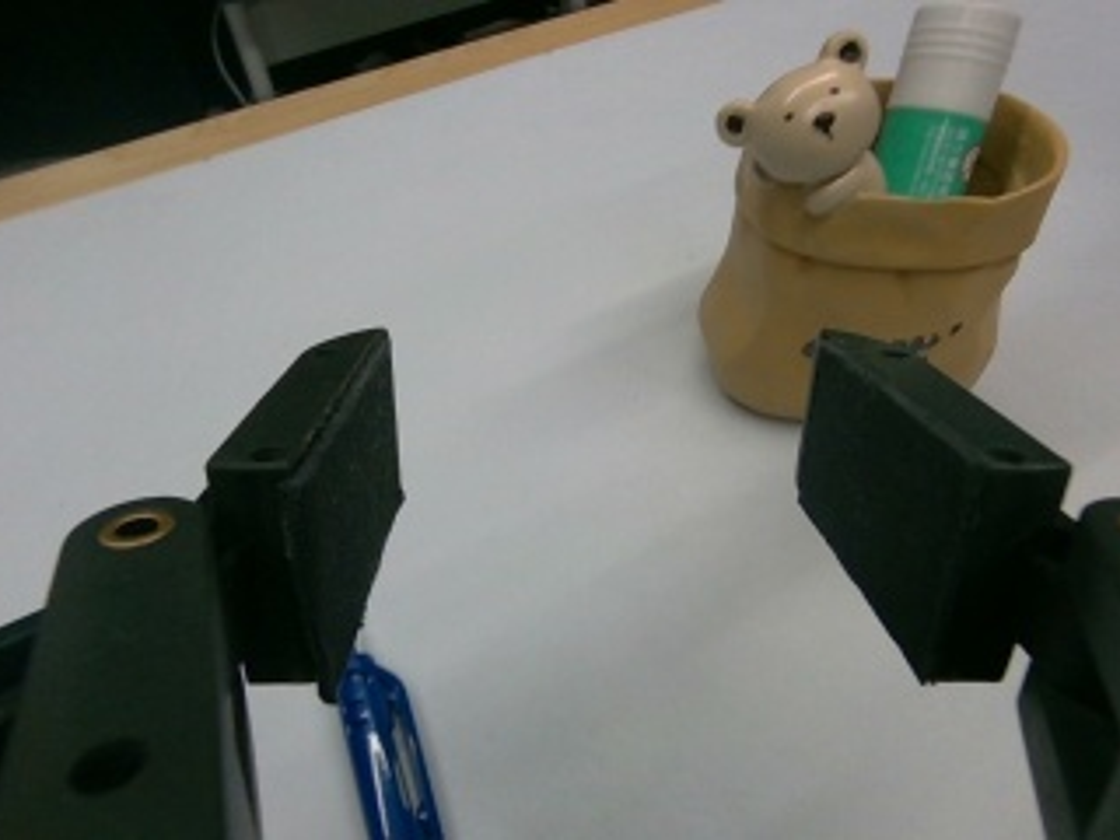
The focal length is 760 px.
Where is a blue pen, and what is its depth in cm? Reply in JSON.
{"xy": [390, 750], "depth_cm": 16.6}
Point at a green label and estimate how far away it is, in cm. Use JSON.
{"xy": [932, 155], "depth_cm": 19.4}
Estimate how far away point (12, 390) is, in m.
0.272
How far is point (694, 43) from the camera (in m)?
0.437
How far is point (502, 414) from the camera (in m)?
0.246
